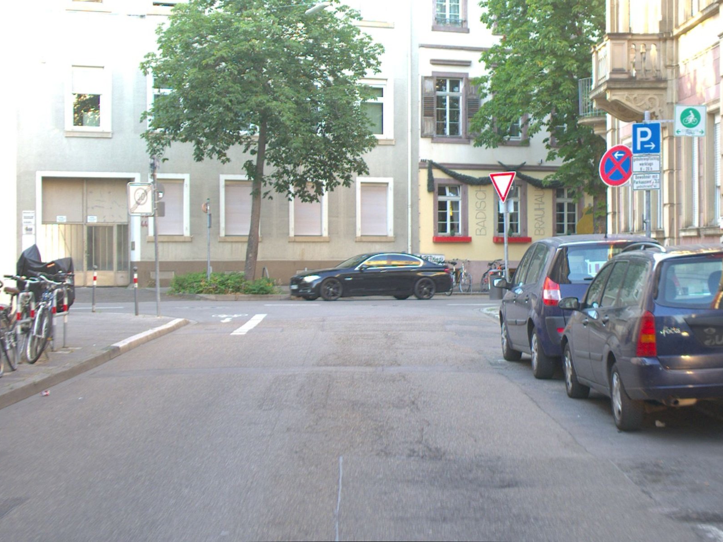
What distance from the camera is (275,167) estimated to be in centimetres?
4774

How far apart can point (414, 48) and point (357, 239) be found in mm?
7177

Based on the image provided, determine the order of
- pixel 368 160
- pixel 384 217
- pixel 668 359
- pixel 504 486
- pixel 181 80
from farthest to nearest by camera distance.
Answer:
pixel 384 217, pixel 368 160, pixel 181 80, pixel 668 359, pixel 504 486

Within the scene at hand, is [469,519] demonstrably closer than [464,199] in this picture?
Yes

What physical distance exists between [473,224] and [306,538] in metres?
49.0

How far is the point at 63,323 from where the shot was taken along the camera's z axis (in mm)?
21235

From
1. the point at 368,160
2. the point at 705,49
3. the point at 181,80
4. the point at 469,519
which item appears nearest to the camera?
the point at 469,519

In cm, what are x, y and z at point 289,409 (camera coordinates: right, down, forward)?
(-67, 129, 1448)

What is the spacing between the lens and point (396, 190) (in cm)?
5561

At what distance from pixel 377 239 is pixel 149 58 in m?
10.2

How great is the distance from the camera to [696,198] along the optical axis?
1080 inches

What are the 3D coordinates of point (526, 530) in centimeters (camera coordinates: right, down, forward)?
(89, 140, 840)

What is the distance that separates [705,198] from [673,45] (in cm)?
290

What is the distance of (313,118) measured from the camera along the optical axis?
45.7 metres

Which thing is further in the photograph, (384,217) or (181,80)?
(384,217)

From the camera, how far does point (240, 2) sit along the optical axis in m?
47.0

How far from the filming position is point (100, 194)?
52083mm

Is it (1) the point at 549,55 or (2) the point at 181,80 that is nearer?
(2) the point at 181,80

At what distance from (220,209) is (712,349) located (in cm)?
3546

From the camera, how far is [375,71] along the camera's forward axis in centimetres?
4896

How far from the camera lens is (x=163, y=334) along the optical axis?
2628 cm

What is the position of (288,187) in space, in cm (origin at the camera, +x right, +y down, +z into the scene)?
(-256, -288, 5396)

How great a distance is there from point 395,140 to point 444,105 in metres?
2.37
